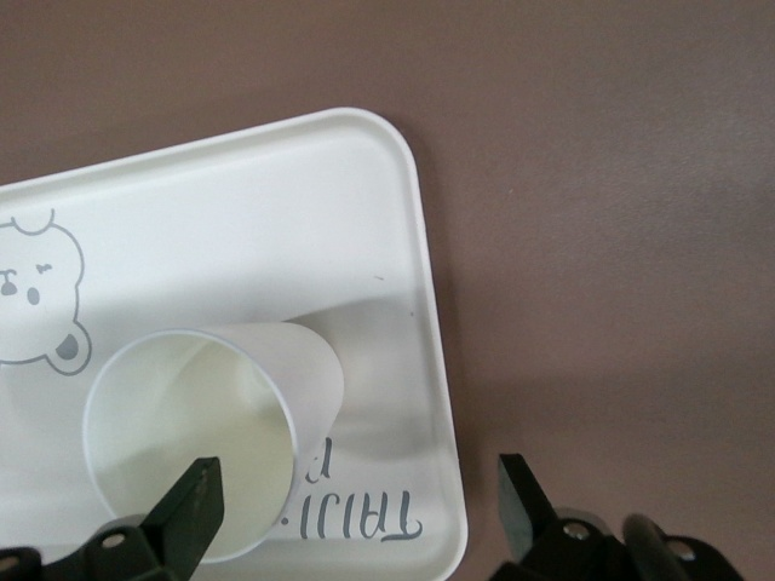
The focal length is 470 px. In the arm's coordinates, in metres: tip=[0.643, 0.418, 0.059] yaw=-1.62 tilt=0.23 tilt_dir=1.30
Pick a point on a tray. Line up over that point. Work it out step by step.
Tray: pixel (286, 220)
Going straight down, the gripper lands at: (394, 410)
Error right in the image ≈ -0.051 m
Error up in the image ≈ 0.091 m
Image right, in the arm's axes = (cos(yaw), sin(yaw)) = (cos(-1.62), sin(-1.62)) = (-0.049, -0.999)
Image up, in the arm's axes = (-sin(yaw), cos(yaw)) = (0.999, -0.049)
Move = error right · image right + error up · image up = -0.051 · (-0.049, -0.999) + 0.091 · (0.999, -0.049) = (0.093, 0.046) m
Target = tip + move = (0.643, 0.418) + (0.093, 0.046) = (0.736, 0.464) m
Length of the move = √(0.093² + 0.046²) = 0.104 m
Lined up to begin with (within 0.02 m)? 0.104 ≥ 0.02, so no
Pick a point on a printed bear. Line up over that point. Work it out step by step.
Printed bear: pixel (41, 260)
Going straight down, the gripper lands at: (394, 410)
Error right in the image ≈ -0.194 m
Error up in the image ≈ 0.074 m
Image right, in the arm's axes = (cos(yaw), sin(yaw)) = (cos(-1.62), sin(-1.62)) = (-0.049, -0.999)
Image up, in the arm's axes = (-sin(yaw), cos(yaw)) = (0.999, -0.049)
Move = error right · image right + error up · image up = -0.194 · (-0.049, -0.999) + 0.074 · (0.999, -0.049) = (0.083, 0.190) m
Target = tip + move = (0.643, 0.418) + (0.083, 0.190) = (0.726, 0.608) m
Length of the move = √(0.083² + 0.190²) = 0.207 m
Lined up to begin with (within 0.02 m)? 0.207 ≥ 0.02, so no
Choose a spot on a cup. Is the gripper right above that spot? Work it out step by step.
Cup: pixel (244, 393)
Going straight down, the gripper lands at: (394, 410)
Error right in the image ≈ -0.073 m
Error up in the image ≈ 0.006 m
Image right, in the arm's axes = (cos(yaw), sin(yaw)) = (cos(-1.62), sin(-1.62)) = (-0.049, -0.999)
Image up, in the arm's axes = (-sin(yaw), cos(yaw)) = (0.999, -0.049)
Move = error right · image right + error up · image up = -0.073 · (-0.049, -0.999) + 0.006 · (0.999, -0.049) = (0.010, 0.073) m
Target = tip + move = (0.643, 0.418) + (0.010, 0.073) = (0.653, 0.491) m
Length of the move = √(0.010² + 0.073²) = 0.074 m
Lined up (within 0.02 m)? 0.074 ≥ 0.02, so no
